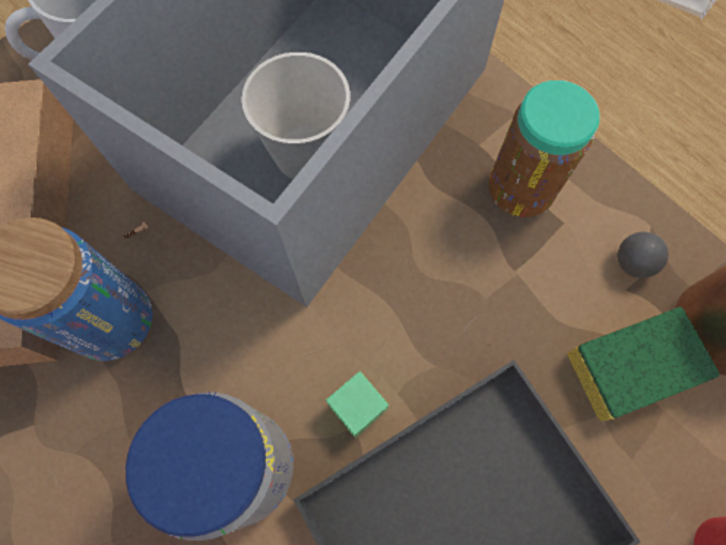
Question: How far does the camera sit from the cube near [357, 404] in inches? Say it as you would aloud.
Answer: seventeen inches

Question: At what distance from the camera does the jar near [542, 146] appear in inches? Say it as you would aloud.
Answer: seventeen inches

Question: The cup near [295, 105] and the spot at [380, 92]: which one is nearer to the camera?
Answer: the spot at [380, 92]

